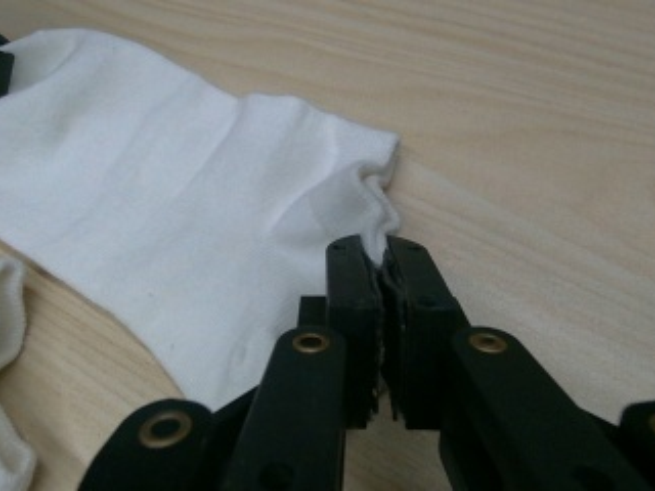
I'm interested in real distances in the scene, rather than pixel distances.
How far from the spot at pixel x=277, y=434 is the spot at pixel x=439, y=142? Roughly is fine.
~11 cm.
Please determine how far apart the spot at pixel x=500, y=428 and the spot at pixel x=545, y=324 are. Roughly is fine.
~6 cm.
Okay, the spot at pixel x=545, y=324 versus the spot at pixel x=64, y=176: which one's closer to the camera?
The spot at pixel x=545, y=324.
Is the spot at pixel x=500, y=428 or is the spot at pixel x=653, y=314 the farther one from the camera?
The spot at pixel x=653, y=314.
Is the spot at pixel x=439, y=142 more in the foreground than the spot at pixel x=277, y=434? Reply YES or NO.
NO.
